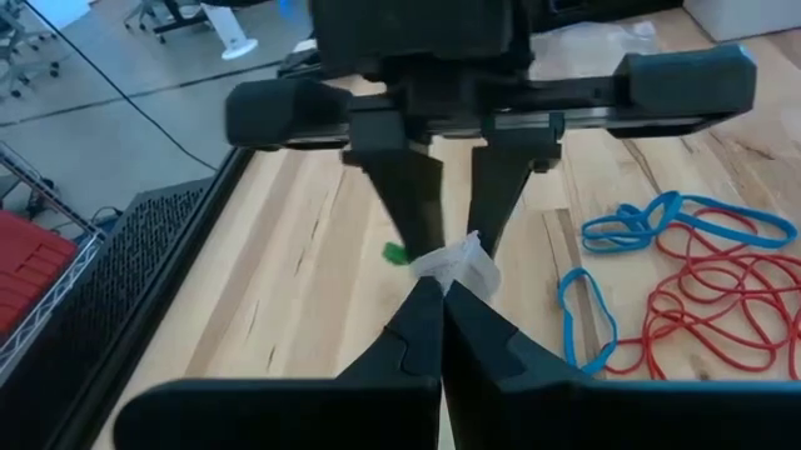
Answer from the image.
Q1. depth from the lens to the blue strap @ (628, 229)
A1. Approx. 0.299 m.

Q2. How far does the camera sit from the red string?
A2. Approx. 0.253 m.

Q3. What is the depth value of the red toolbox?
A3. Approx. 1.009 m.

